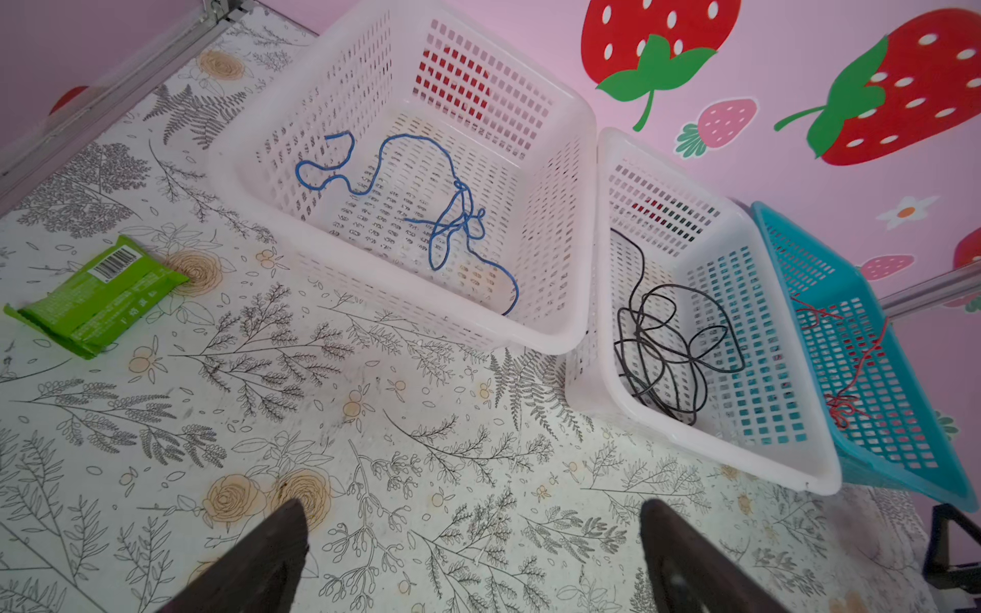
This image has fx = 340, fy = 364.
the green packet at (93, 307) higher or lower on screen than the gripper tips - Higher.
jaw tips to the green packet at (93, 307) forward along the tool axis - 14.2 cm.
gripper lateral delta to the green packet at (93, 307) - Left: 24.3 cm.
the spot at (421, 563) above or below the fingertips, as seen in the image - Below.
